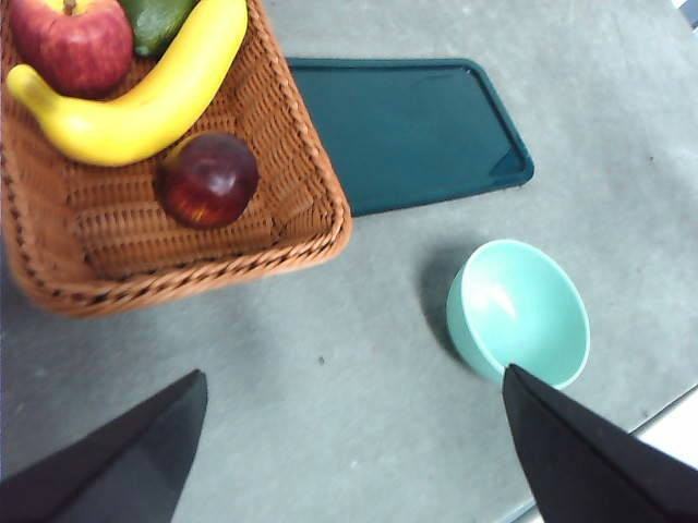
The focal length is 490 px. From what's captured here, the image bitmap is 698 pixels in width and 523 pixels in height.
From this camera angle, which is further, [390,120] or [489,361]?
[390,120]

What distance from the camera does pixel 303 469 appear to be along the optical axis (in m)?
0.321

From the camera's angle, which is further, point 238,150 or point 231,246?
point 231,246

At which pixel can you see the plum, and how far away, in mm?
(207, 178), 302 mm

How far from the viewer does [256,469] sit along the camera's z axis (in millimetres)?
310

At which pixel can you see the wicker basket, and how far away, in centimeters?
(300,234), 35.1 centimeters

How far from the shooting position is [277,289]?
0.364 meters

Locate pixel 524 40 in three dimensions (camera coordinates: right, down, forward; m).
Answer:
(0.216, -0.287, 0.645)

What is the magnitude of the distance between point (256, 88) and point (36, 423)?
266mm

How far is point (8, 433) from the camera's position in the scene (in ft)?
0.873

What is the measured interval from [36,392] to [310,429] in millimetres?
163

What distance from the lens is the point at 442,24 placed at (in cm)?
58.5

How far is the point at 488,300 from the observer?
1.461 feet

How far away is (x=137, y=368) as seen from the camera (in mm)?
305

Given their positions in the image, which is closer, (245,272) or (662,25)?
(245,272)

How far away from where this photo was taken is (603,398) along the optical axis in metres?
0.453

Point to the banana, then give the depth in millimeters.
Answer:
[153, 92], 329 millimeters

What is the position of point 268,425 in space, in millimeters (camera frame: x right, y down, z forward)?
(-58, 106, 323)

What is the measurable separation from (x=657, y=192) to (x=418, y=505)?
511 mm

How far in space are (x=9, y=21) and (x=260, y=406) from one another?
30.2cm
